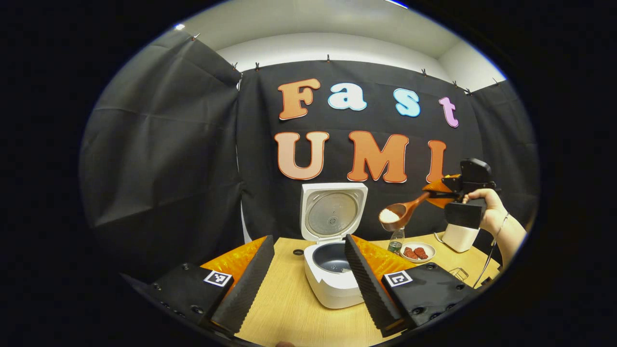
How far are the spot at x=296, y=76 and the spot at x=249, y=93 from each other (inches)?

13.8 inches

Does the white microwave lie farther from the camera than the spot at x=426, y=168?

Not visible

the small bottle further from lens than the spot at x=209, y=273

Yep

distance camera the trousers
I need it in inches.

Not in view

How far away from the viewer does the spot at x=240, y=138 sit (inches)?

35.9 inches

